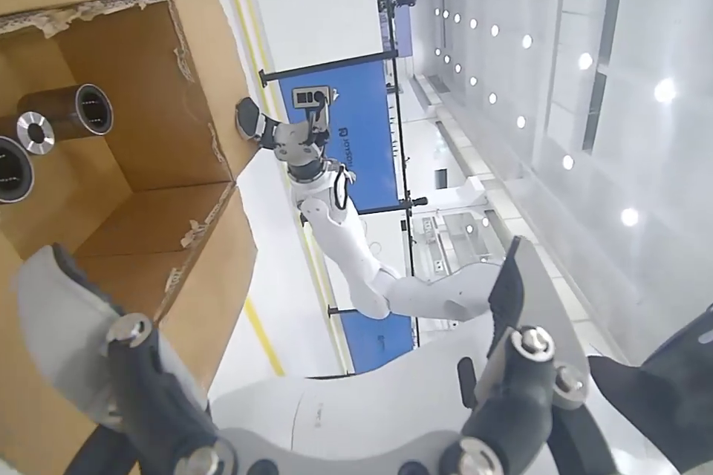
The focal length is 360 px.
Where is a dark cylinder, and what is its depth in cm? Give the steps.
Pixel: (76, 110)
Endpoints: (62, 87), (68, 139)
Size in pixels = √((68 − 62)² + (139 − 87)²) = 52 px
True size ≈ 4.9 cm
Depth = focal length × true size ÷ size in pixels = 360 × 4.9 ÷ 52 = 33.9 cm
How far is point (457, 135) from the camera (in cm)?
755.8
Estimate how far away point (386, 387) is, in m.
0.52
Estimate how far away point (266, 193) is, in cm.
300.1
